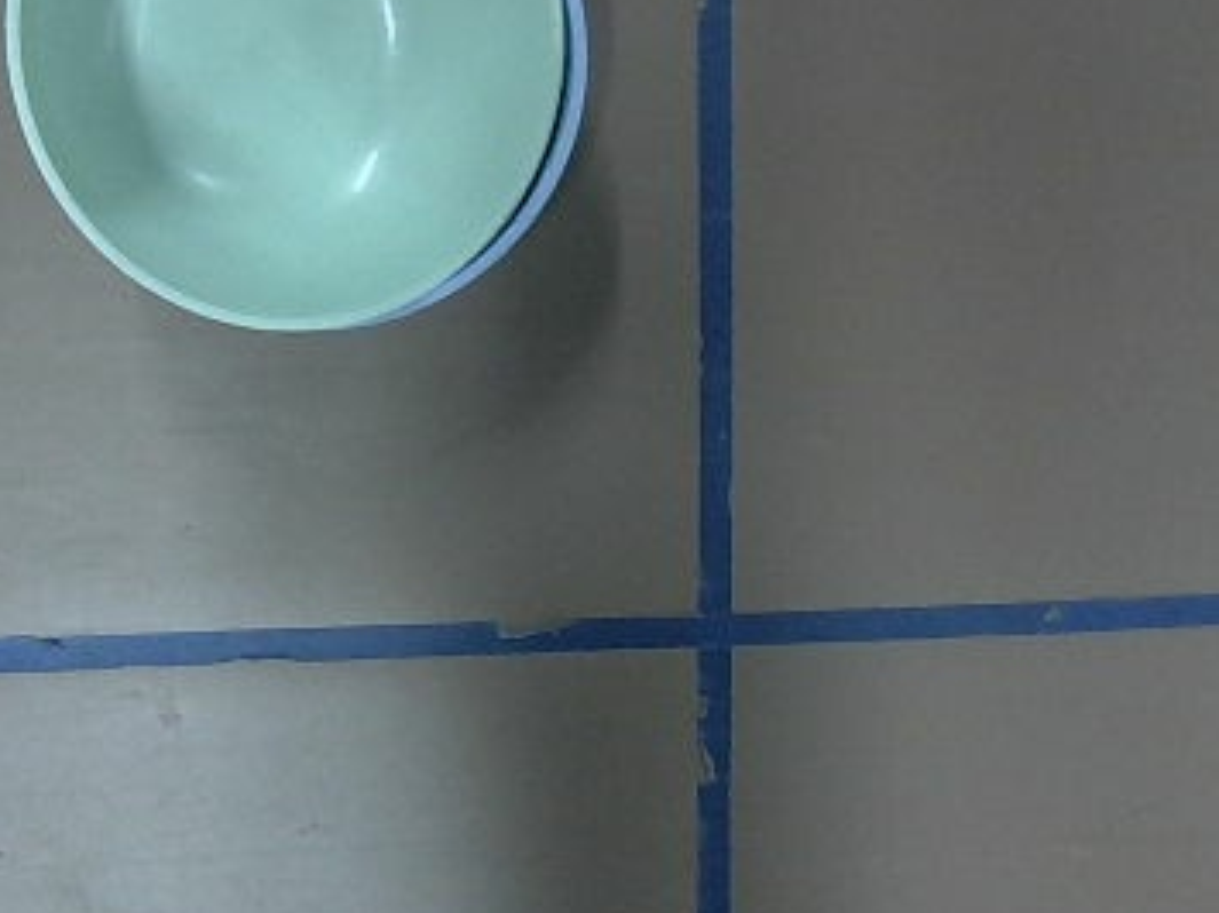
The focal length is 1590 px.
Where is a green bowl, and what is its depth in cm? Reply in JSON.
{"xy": [286, 1], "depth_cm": 43.5}
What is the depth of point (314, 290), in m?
0.41
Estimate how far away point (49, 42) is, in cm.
39.4
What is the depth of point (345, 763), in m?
0.47
